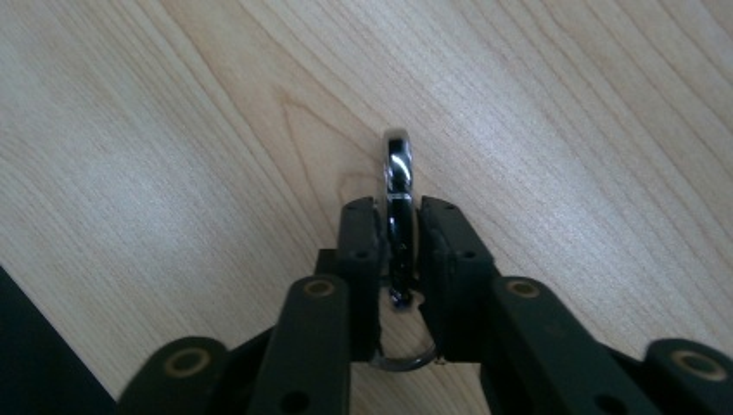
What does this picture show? A black two-fingered gripper holds a shiny metal object above a light wood-grain surface.
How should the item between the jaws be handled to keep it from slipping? Keep a firm, steady grip.
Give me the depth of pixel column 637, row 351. 11.1cm.
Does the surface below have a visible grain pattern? Yes, grain lines run across it.
